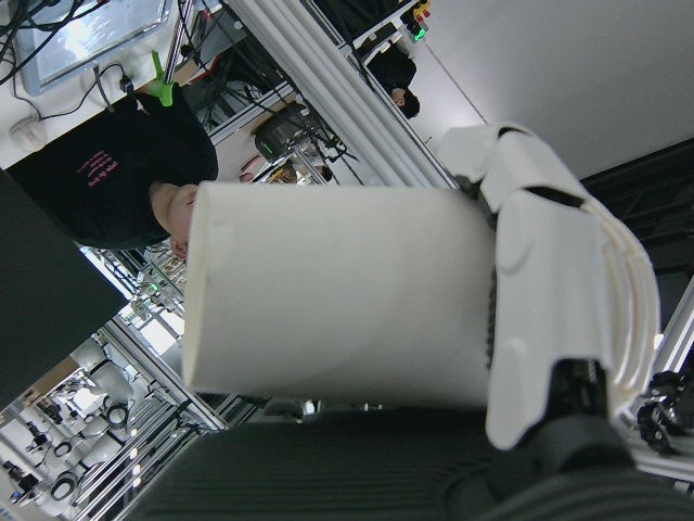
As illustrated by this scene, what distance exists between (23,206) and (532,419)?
66.4 cm

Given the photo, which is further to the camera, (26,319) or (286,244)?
(26,319)

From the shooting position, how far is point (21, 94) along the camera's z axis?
865 mm

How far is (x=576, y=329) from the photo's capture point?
0.09 m

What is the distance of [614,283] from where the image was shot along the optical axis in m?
0.11

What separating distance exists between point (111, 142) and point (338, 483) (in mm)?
1351

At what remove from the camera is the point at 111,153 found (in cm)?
125.1

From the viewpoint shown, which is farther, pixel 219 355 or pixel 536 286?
pixel 219 355

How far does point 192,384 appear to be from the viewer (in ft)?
0.41

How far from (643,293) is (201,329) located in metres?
0.10

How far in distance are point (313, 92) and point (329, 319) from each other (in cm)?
51.7

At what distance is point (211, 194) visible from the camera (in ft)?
0.39

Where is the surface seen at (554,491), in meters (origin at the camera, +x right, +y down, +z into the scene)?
(0.032, 0.035, 0.078)

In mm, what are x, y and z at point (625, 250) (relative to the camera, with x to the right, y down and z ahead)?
(61, -3, 111)

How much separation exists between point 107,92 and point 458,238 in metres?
1.17

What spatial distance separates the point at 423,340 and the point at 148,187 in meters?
1.31

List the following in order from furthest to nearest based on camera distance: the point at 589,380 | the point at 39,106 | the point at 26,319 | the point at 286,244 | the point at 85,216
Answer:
the point at 85,216, the point at 39,106, the point at 26,319, the point at 286,244, the point at 589,380

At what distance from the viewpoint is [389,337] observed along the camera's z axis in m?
0.11

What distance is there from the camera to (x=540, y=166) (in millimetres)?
101

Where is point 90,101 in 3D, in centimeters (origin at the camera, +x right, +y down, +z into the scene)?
(-54.9, -34.6, 106.7)

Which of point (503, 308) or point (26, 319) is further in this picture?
point (26, 319)

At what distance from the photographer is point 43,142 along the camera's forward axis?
3.352ft

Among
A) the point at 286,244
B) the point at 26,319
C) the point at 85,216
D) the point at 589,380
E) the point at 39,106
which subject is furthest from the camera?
the point at 85,216
